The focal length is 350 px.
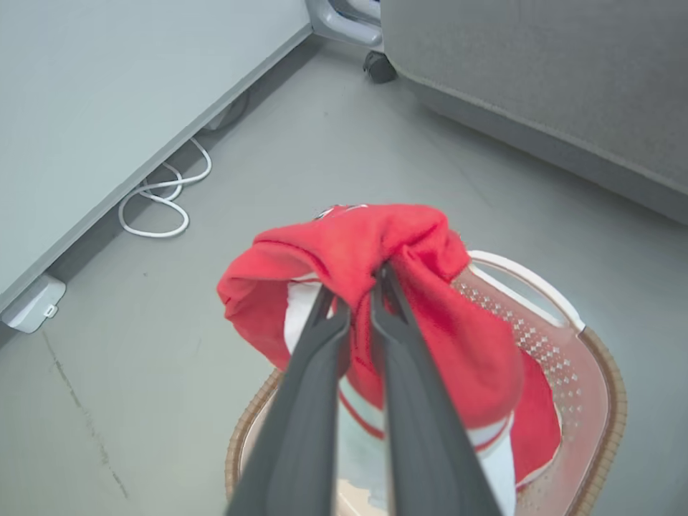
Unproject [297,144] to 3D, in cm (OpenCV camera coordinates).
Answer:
(-8.4, -21.2, 64.9)

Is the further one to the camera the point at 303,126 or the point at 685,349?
the point at 303,126

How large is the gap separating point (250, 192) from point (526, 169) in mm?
460

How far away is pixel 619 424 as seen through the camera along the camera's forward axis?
9.10 inches

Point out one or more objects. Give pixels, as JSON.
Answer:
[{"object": "clothing", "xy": [348, 237]}]

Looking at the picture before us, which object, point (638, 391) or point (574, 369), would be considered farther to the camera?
point (638, 391)

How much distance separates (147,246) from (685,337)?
0.79 m

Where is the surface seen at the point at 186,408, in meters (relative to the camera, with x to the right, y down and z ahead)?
(-0.208, 0.200, 0.480)

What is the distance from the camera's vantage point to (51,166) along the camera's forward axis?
1.627 feet

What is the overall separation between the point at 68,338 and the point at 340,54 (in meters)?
0.73

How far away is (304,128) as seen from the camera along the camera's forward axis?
662 millimetres

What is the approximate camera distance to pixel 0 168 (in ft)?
1.49

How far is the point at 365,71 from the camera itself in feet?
2.29

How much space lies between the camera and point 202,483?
1.428 ft

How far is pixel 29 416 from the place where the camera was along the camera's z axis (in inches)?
20.72

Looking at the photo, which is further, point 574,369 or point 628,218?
point 628,218

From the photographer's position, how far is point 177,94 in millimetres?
569

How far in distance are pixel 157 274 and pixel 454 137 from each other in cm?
54.6
